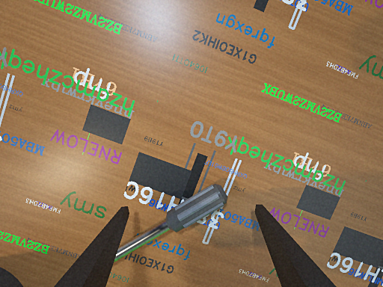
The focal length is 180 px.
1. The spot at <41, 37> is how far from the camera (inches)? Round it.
5 in, roughly.
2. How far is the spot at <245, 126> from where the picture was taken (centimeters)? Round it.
13 cm from the camera.
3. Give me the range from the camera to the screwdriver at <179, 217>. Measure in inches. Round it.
5 in from the camera.
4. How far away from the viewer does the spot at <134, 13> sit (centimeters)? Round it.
It's about 12 cm away.
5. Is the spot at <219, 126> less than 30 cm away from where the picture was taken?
Yes
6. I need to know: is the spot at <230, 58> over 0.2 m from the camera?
No
